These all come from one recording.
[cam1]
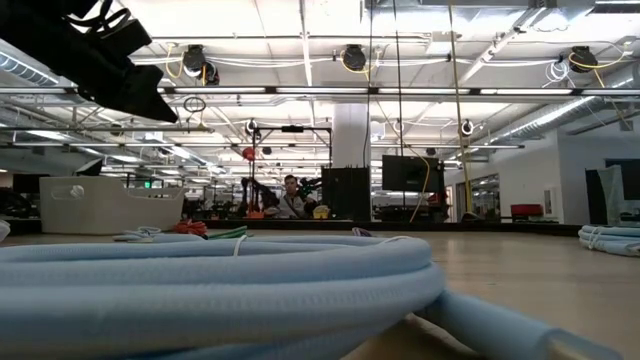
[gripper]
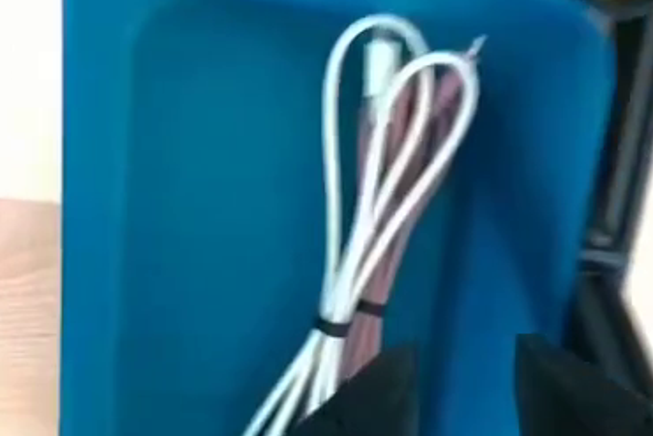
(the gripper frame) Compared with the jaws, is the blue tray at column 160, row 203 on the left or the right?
left
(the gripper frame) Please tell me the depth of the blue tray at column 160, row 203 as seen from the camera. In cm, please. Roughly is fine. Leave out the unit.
18
